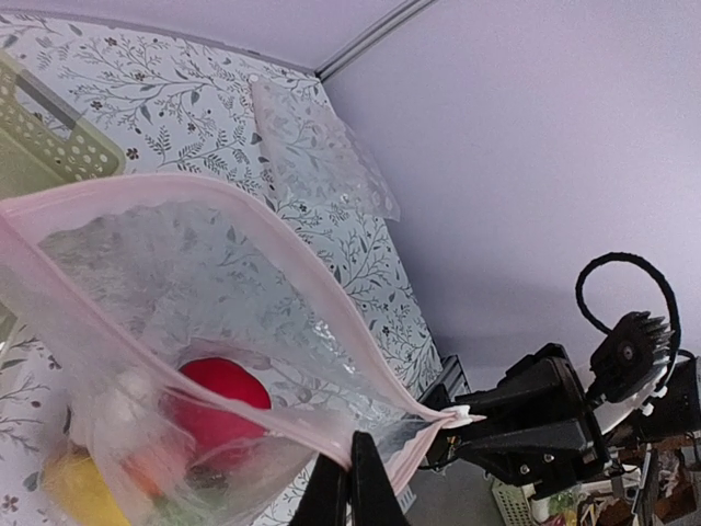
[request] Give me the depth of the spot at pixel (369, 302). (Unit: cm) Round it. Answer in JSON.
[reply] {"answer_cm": 63}
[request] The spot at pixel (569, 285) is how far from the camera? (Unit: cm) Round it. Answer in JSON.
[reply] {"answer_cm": 63}
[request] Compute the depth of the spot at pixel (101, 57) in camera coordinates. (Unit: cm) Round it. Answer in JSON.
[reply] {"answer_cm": 37}
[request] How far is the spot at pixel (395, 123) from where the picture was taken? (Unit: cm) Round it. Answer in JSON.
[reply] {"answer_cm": 78}
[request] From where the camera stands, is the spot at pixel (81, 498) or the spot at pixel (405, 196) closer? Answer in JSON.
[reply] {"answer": "spot at pixel (81, 498)"}
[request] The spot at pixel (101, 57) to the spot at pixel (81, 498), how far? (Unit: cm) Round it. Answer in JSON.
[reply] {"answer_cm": 50}
